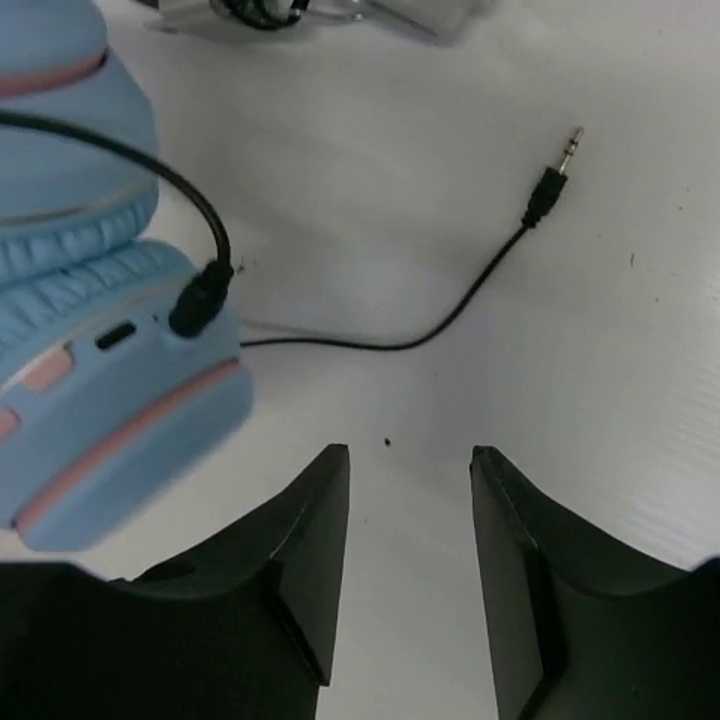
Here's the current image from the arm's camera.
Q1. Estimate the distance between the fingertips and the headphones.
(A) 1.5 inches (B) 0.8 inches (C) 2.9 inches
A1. C

